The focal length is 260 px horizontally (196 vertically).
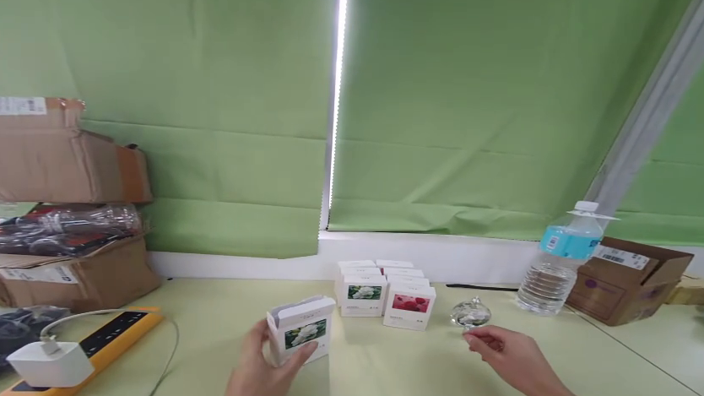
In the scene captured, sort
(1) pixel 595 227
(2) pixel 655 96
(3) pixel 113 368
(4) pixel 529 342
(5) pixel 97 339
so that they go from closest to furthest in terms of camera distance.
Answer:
(4) pixel 529 342 → (3) pixel 113 368 → (5) pixel 97 339 → (1) pixel 595 227 → (2) pixel 655 96

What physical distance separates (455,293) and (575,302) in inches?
10.24

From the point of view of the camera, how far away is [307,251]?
586 millimetres

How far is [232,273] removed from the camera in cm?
59.8

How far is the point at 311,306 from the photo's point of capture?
32.4 cm

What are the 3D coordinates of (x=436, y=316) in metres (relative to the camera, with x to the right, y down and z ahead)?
(0.177, 0.328, 0.496)

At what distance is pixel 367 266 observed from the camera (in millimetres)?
517

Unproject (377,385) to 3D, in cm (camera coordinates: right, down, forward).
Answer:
(3.4, 34.3, 31.0)

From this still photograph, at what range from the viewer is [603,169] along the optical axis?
0.653 meters

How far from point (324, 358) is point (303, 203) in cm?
37.5

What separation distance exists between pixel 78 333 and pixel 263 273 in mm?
301

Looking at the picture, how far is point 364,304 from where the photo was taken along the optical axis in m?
0.462

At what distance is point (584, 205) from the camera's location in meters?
0.470

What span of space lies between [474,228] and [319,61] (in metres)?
0.601

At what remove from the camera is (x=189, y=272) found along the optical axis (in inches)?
23.58

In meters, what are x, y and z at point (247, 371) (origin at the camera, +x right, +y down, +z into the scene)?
(-0.116, 0.250, 0.255)

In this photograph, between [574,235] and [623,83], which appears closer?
[574,235]

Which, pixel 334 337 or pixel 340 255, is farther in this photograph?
pixel 340 255

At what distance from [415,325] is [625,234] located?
31.49 inches

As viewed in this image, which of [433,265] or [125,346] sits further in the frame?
[433,265]

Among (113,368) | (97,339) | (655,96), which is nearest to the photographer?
(113,368)

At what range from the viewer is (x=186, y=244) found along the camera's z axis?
1.922 feet

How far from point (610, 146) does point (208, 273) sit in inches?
41.05
